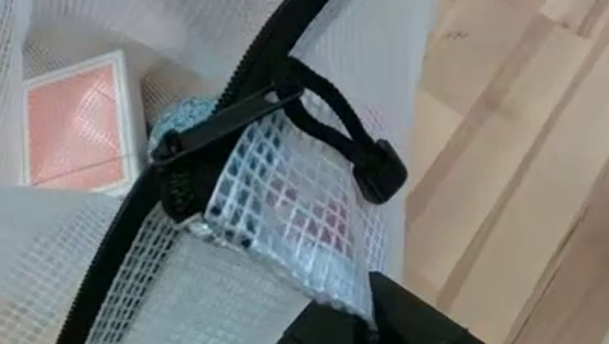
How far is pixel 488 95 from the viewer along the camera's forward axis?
0.32 meters

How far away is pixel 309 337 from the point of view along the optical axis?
7.1 cm

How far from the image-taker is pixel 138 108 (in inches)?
12.09

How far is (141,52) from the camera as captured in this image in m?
0.31

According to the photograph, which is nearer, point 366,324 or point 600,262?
point 366,324

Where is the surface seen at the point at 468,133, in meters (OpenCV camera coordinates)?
(0.103, -0.024, 0.308)

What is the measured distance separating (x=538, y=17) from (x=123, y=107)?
28.1 cm

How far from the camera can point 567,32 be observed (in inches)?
13.36

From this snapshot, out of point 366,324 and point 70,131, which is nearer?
point 366,324

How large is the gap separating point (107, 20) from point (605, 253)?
32.7 centimetres

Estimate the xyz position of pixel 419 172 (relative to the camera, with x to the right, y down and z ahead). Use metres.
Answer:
(0.070, 0.001, 0.297)

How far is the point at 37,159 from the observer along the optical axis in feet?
0.94

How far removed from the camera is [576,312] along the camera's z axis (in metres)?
0.27

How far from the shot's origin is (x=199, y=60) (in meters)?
0.32

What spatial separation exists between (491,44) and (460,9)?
1.29 inches

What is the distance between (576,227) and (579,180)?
0.03 m

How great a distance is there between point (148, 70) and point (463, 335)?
0.29m

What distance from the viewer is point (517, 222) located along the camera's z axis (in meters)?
0.29

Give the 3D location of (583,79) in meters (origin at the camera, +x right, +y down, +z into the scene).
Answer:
(0.186, -0.061, 0.326)

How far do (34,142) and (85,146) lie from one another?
0.102ft

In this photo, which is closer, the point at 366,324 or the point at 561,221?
the point at 366,324
